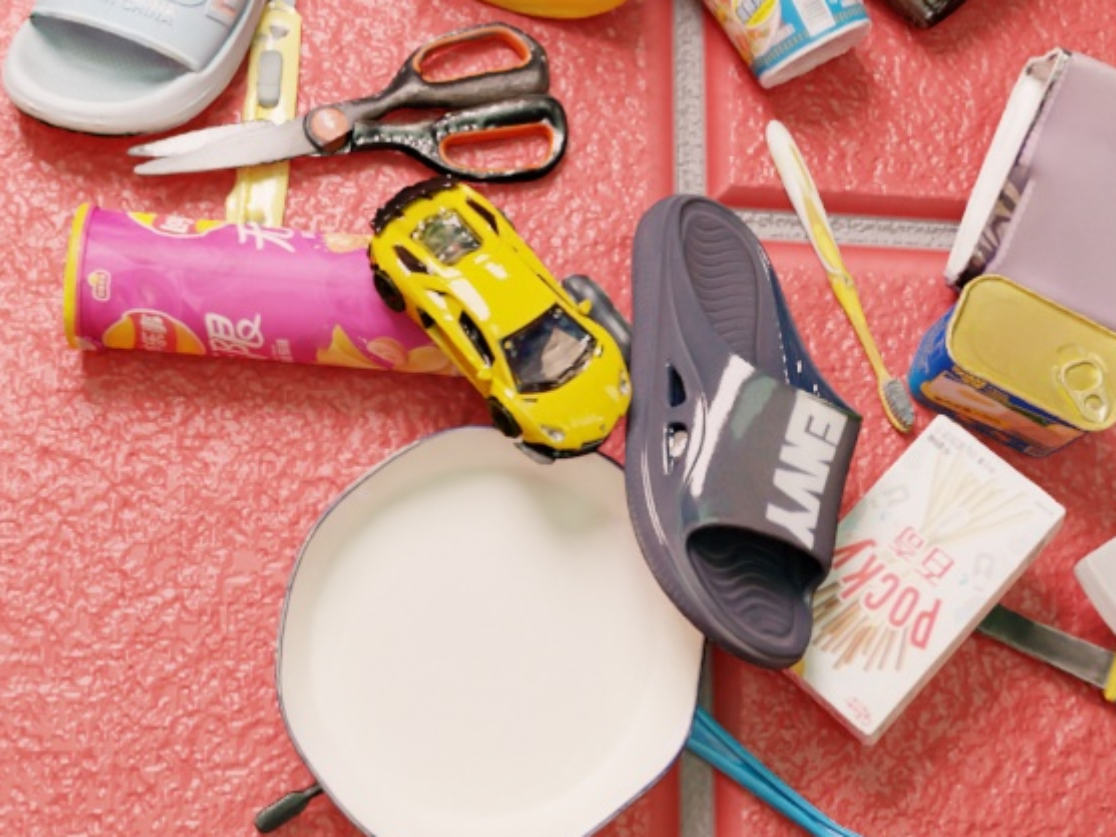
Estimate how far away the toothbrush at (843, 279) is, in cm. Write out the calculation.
Opposite edges: (771, 121), (911, 433)
Real size across the line of sight ≈ 18.9 cm
Size in pixels = √((911 - 771)² + (433 - 121)²) = 342 px
Focal length ≈ 1840 px
Depth = focal length · real size / size in pixels = 1840 · 18.9 / 342 = 101.7 cm
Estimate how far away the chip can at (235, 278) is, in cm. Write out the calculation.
Opposite edges: (64, 338), (457, 368)
Real size across the line of sight ≈ 19.7 cm
Size in pixels = √((457 - 64)² + (368 - 338)²) = 394 px
Depth = focal length · real size / size in pixels = 1840 · 19.7 / 394 = 92.0 cm
